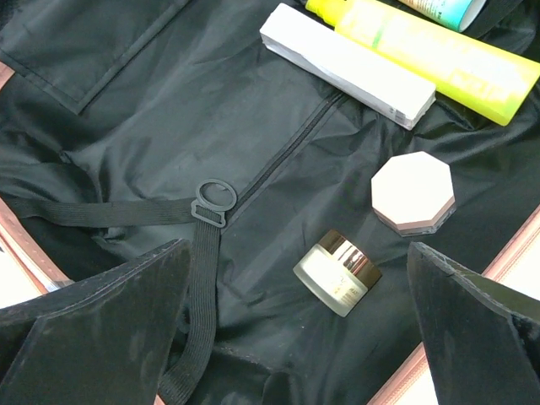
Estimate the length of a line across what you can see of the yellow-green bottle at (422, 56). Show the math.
Physical size ≈ 18.6 cm
Edges: (321, 18), (526, 96)
Size in the image = √((526 - 321)² + (96 - 18)²) = 219 px
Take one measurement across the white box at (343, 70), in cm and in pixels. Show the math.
Physical size ≈ 3.8 cm
Edges: (335, 85), (358, 45)
Size in the image = √((358 - 335)² + (85 - 45)²) = 46 px
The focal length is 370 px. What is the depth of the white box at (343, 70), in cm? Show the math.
Depth = focal length × physical size / size in the image = 370 × 3.8 / 46 = 30.6 cm
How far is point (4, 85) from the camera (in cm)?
31.0
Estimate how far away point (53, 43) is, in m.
0.314
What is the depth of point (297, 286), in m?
0.314
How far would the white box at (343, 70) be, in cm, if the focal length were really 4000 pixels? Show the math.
Depth = focal length × physical size / size in the image = 4000 × 3.8 / 46 = 330.4 cm
